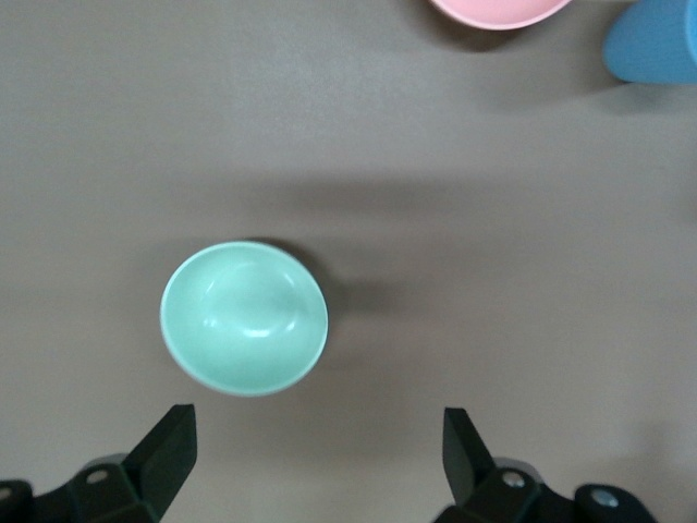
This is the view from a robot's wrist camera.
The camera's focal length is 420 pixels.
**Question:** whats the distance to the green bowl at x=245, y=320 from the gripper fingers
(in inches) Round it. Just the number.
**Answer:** 10

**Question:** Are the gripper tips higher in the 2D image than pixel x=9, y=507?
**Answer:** yes

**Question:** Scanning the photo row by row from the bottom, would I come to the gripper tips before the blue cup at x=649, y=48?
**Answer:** yes

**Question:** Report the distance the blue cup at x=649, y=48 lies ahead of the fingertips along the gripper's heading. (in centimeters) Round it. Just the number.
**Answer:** 13

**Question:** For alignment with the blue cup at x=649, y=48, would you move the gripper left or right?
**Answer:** right

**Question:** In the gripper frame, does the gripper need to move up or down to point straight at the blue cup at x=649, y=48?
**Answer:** up

